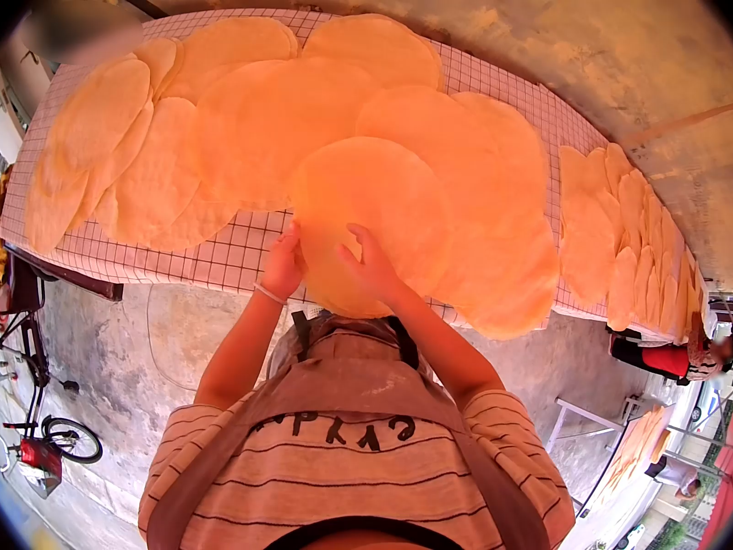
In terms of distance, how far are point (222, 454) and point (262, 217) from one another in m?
0.454

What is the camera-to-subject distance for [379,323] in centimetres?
57.4

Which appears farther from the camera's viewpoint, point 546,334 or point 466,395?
point 546,334

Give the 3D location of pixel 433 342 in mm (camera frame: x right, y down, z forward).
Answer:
(96, 96, 389)

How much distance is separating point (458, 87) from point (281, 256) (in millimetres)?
661

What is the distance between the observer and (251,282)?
53.1 cm

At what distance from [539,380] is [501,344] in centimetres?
61.7

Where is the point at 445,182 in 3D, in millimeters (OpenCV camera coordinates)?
(174, -207, 588)

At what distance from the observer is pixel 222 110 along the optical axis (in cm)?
49.2

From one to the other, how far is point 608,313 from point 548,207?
569mm

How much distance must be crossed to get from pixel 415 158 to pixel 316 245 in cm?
28.6

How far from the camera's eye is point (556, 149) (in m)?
0.683

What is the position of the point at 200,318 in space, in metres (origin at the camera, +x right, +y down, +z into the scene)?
(-0.810, 0.208, 1.201)

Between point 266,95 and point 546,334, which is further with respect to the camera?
point 546,334

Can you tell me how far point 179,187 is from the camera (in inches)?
19.27

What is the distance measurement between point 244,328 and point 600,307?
3.759ft

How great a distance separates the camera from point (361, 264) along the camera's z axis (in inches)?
16.16

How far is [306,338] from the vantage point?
49.5 cm

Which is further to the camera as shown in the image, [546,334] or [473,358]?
[546,334]

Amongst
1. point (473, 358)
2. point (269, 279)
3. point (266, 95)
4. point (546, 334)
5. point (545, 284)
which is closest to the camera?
point (473, 358)

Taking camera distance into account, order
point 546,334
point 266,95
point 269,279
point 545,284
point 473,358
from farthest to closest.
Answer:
point 546,334
point 545,284
point 266,95
point 269,279
point 473,358

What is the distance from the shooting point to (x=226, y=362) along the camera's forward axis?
346mm

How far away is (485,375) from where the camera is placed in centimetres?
37.8
